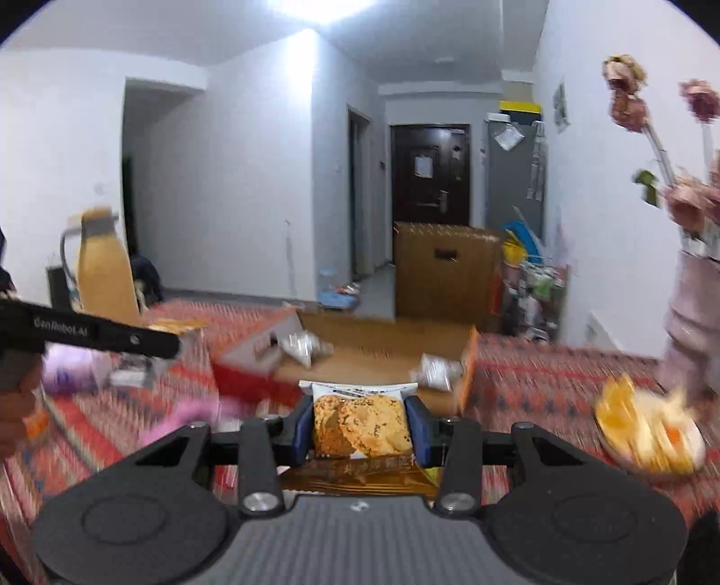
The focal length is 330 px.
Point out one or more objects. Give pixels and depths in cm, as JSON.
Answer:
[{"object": "yellow jug", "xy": [104, 270], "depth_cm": 53.6}, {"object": "tall brown box", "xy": [446, 270], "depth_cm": 118.4}, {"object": "cookie packet", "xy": [362, 425], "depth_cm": 12.4}, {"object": "open cardboard box", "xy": [383, 347], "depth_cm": 56.1}]

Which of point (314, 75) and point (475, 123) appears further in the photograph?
point (475, 123)

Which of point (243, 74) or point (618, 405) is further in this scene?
point (243, 74)

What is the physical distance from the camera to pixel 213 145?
2852 mm

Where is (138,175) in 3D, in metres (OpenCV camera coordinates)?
(-2.920, -1.957, 3.335)

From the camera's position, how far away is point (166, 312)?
809mm

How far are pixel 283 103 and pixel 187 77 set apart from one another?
4.144ft

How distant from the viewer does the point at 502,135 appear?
2.390 meters

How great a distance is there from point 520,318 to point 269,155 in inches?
98.56

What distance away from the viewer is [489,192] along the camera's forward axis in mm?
2630

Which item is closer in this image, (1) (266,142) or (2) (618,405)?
(2) (618,405)

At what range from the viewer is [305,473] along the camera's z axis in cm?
11.9

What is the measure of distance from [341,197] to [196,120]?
1893 mm

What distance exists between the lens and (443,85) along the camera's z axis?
11.732ft

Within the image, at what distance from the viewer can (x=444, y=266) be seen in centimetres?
118.5

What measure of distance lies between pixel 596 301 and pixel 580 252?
413mm

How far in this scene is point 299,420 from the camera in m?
0.111

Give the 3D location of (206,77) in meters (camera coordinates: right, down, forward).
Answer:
(-1.693, -2.695, 2.607)
